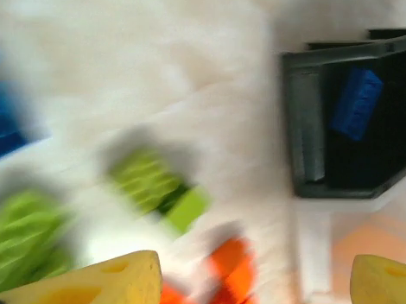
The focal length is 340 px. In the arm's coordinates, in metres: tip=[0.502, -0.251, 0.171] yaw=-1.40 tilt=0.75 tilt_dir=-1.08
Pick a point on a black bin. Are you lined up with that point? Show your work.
Black bin: pixel (299, 133)
Going straight down, the gripper lands at: (92, 157)
Error right in the image ~ 0.142 m
Error up in the image ~ 0.002 m
Image right, in the arm's axes = (cos(yaw), sin(yaw)) = (cos(-1.40), sin(-1.40)) = (0.170, -0.985)
Image up, in the arm's axes = (-sin(yaw), cos(yaw)) = (0.985, 0.170)
Move = error right * image right + error up * image up = 0.142 * (0.170, -0.985) + 0.002 * (0.985, 0.170) = (0.026, -0.140) m
New position = tip + move = (0.502, -0.251) + (0.026, -0.140) = (0.528, -0.391) m
Length of the move = sqrt(0.026**2 + (-0.140)**2) = 0.142 m
Lined up (within 0.02 m)? 0.142 >= 0.02, so no
